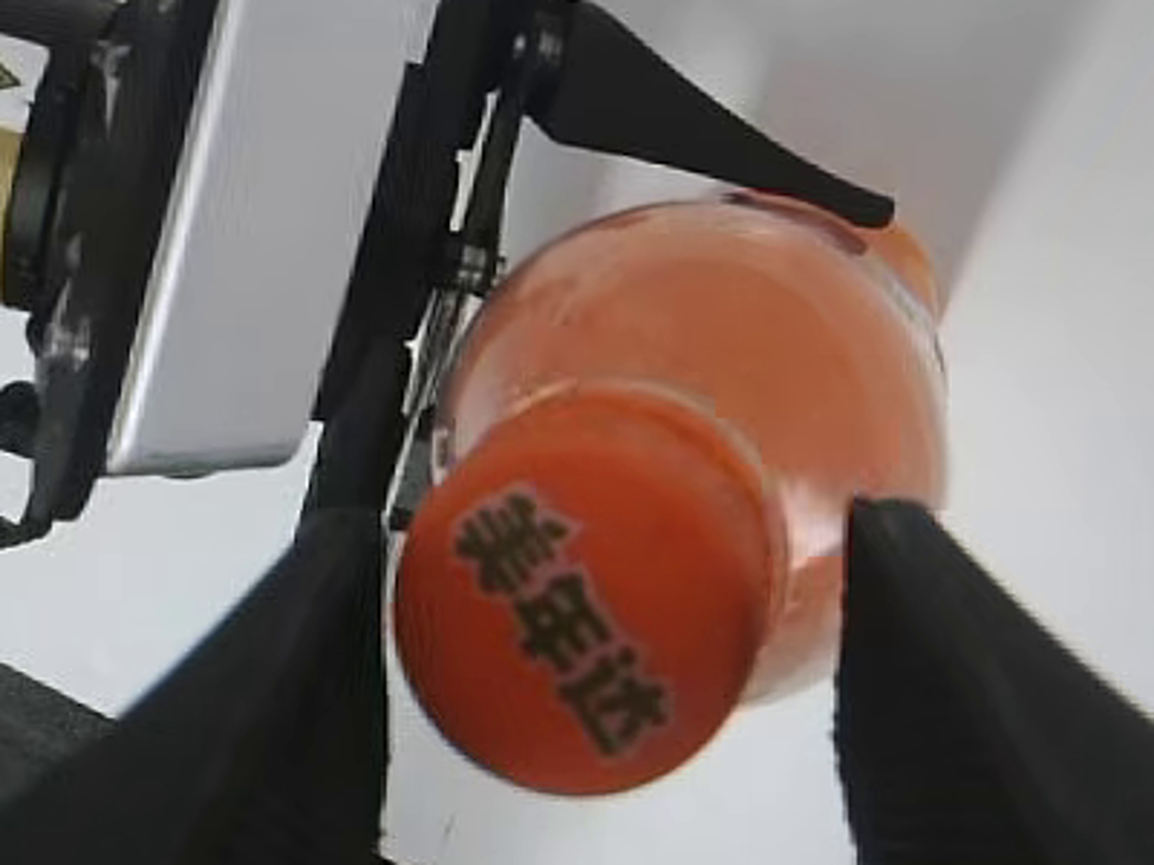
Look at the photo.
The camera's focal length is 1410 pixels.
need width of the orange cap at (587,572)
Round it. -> 0.03 m.
